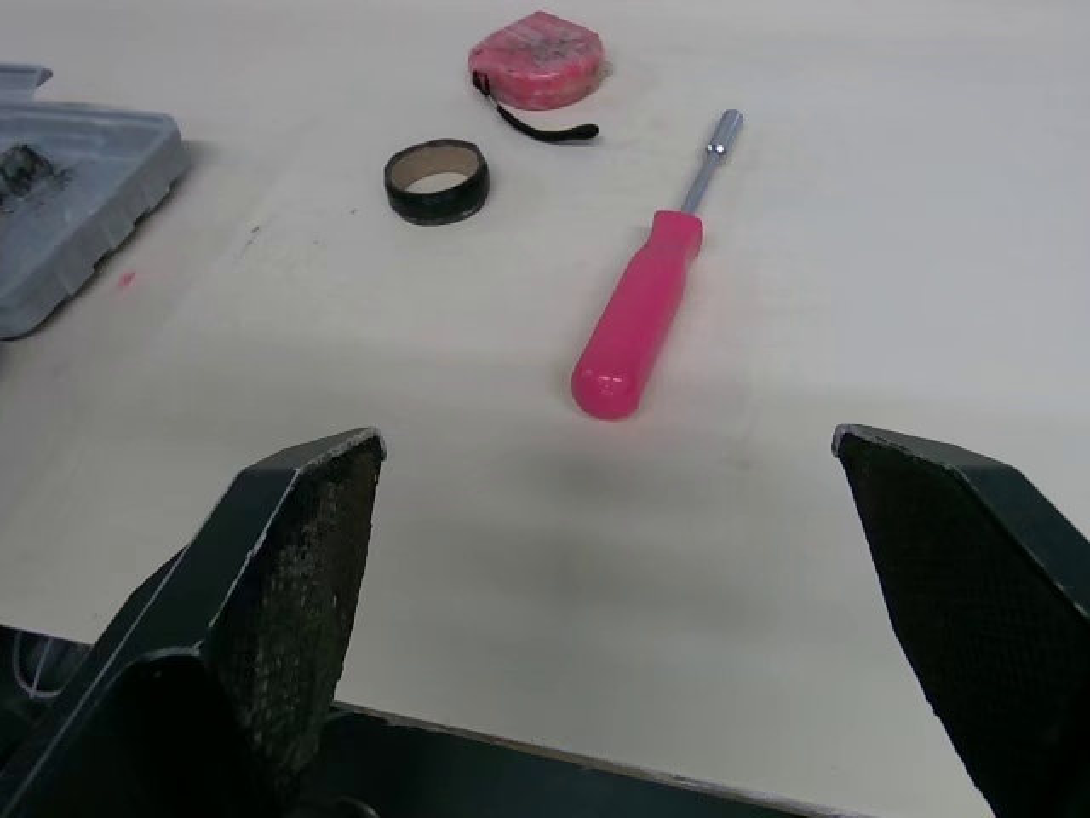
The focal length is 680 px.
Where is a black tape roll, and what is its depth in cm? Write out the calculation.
Location: (448, 205)
Edges: (387, 195), (488, 170)
Size in pixels = sqrt((488 - 387)^2 + (195 - 170)^2) = 104 px
True size: about 4.2 cm
Distance from the camera = focal length * true size / size in pixels = 680 * 4.2 / 104 = 27.5 cm
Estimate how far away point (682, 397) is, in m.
0.210
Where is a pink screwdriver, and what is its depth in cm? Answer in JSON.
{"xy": [615, 365], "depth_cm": 20.0}
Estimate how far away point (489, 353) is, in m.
0.227
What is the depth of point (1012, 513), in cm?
6.7
